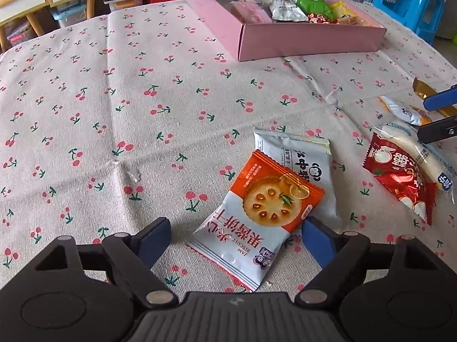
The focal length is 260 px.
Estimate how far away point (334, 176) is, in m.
0.189
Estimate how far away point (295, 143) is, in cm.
19.7
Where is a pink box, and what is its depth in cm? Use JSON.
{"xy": [247, 41], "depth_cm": 24.3}
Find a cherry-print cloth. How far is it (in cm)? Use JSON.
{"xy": [110, 123], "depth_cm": 20.2}
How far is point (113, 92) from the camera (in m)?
0.223
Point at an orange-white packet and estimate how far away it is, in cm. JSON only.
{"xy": [268, 199], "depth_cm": 14.7}
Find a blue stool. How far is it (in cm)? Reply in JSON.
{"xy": [417, 7], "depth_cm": 90.8}
